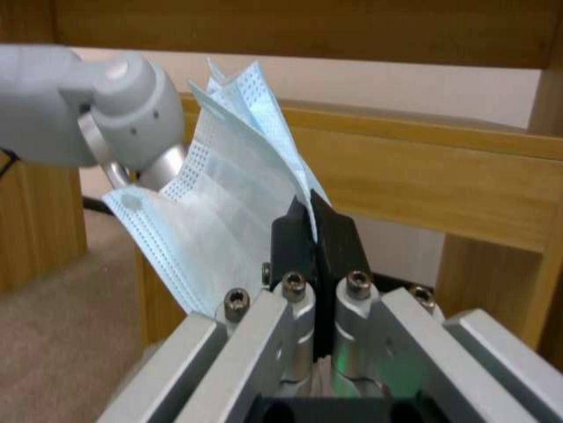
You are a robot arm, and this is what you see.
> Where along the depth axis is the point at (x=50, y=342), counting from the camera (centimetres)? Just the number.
73.6
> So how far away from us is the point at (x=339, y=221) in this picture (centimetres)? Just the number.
12.3
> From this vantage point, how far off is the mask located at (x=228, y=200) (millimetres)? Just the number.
164
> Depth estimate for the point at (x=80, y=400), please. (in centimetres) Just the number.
61.5
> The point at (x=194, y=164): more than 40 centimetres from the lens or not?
nope
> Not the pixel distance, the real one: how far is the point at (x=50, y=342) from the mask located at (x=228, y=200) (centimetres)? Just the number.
85.2
